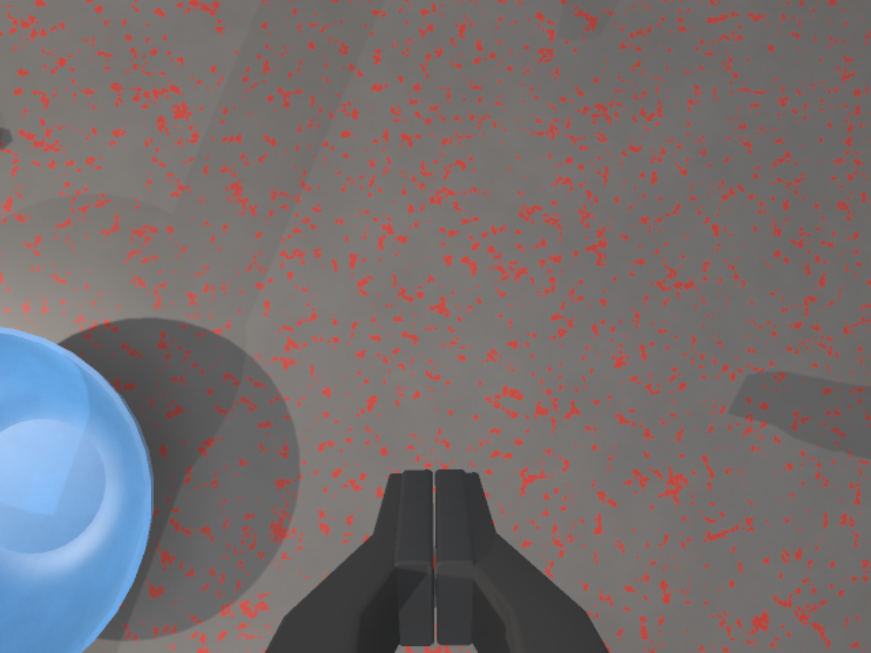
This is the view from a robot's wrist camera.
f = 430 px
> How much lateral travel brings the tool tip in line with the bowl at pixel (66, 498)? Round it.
9 in left
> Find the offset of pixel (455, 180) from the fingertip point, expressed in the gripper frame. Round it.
1 in right, 3 in up, 8 in forward
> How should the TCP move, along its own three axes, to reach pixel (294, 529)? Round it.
3 in left, 5 in down, 4 in forward
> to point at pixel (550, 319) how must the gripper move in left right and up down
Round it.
3 in right, 0 in up
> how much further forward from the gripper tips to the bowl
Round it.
4 in
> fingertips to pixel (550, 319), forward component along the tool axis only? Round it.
7 in
